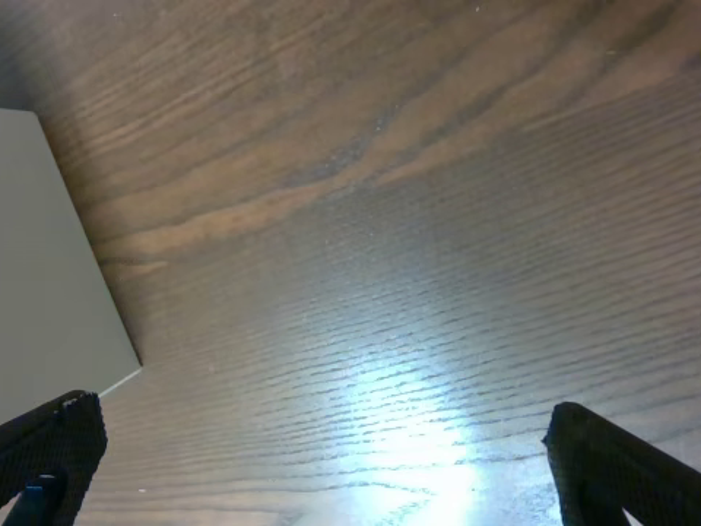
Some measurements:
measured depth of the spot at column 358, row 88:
9.6 in.
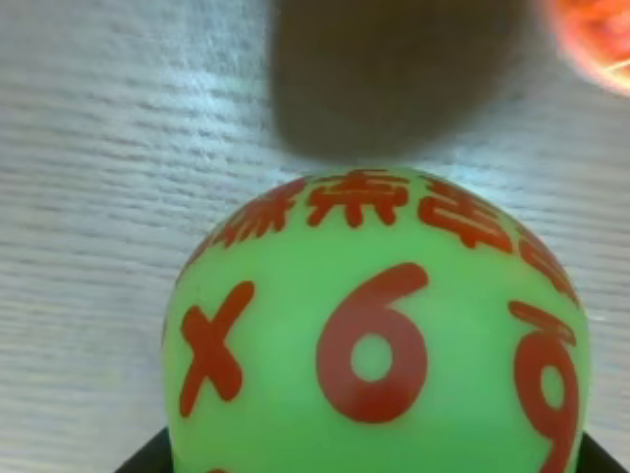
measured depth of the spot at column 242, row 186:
5.6 in.
